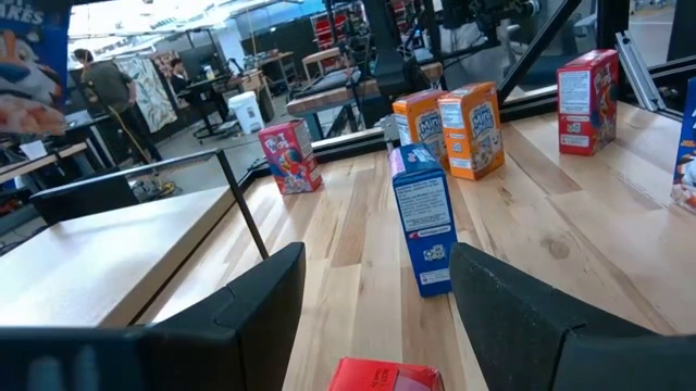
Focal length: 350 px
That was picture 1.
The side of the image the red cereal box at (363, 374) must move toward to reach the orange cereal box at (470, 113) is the right.
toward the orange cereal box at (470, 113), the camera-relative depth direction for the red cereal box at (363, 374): farther
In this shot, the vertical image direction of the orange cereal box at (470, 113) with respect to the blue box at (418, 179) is up.
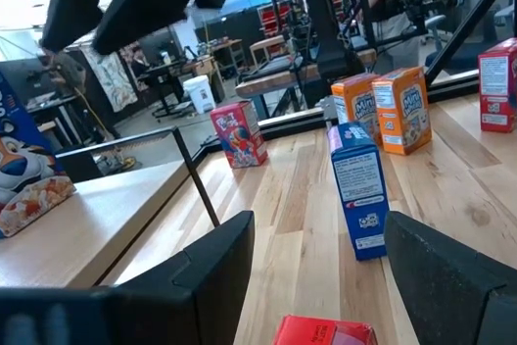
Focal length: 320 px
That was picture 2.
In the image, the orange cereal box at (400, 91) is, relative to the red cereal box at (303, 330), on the right.
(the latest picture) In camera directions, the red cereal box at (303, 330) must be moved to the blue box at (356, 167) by 51 mm right, 65 mm up and 157 mm forward.
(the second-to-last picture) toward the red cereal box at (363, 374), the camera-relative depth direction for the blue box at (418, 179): closer
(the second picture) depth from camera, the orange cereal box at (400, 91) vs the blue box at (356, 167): farther
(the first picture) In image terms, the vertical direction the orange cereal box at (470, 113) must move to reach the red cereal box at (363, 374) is down.
